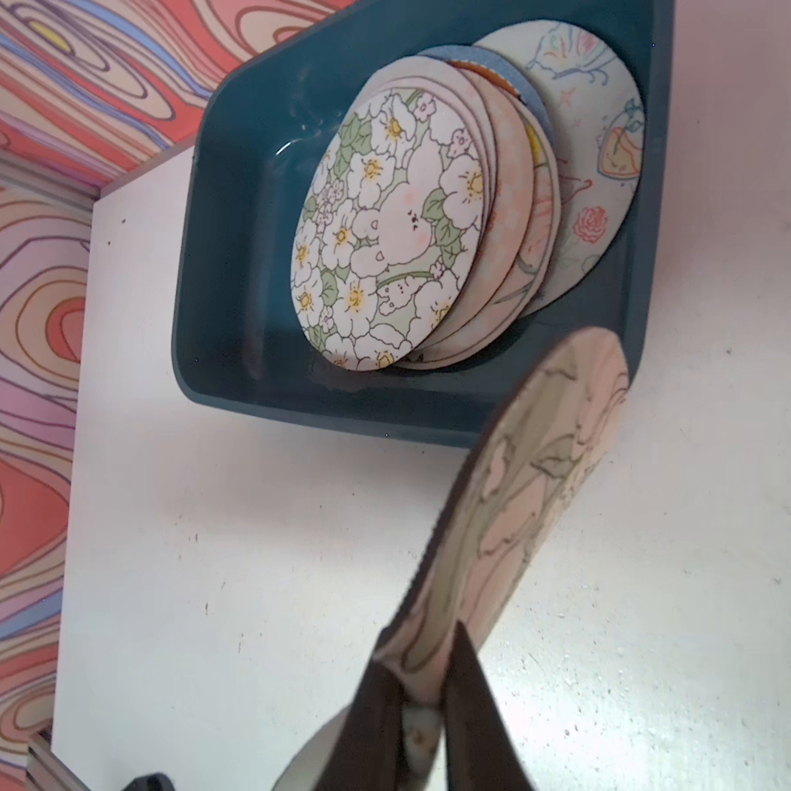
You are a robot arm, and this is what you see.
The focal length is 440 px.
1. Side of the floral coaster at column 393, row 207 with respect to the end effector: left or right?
Left, that's it.
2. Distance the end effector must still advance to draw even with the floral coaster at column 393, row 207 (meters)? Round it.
Approximately 0.26 metres.
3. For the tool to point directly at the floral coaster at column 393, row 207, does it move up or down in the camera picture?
Up, in its own frame.
